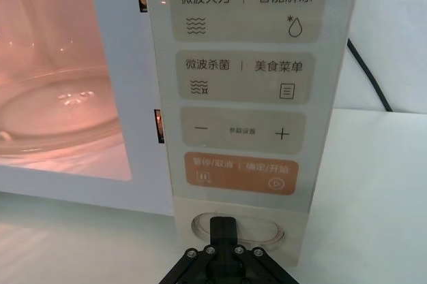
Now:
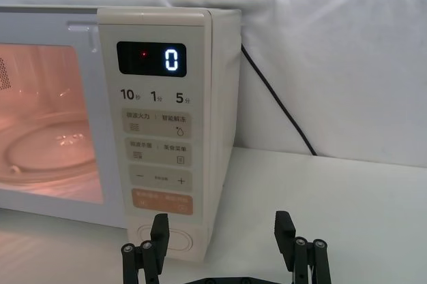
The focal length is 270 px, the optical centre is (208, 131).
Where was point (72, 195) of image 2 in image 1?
[85, 169]
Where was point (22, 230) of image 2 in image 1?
[19, 220]
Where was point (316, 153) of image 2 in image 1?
[391, 109]
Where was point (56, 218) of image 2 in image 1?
[66, 202]
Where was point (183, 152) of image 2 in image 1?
[295, 75]
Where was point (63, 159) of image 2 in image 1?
[69, 122]
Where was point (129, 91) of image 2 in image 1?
out of view
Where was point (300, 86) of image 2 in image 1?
[382, 14]
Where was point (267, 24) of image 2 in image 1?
out of view
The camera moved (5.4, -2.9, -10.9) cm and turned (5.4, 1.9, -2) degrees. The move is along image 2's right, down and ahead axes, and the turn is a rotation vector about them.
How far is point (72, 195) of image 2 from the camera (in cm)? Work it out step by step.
Match in image 1: (85, 169)
Lens distortion: small
With the camera's turn undone = (85, 169) rotated by (-5.4, -1.9, 2) degrees = (70, 192)
Shift in y = 192 - 195 = -3 px, too small to triangulate
Depth ~ 32.0 cm
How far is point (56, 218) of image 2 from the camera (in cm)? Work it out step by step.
Match in image 1: (66, 202)
Lens distortion: small
With the camera's turn undone = (66, 202) rotated by (-5.4, -1.9, 2) degrees = (47, 226)
Shift in x = 47 - 56 = -9 px, too small to triangulate
Depth ~ 35.0 cm
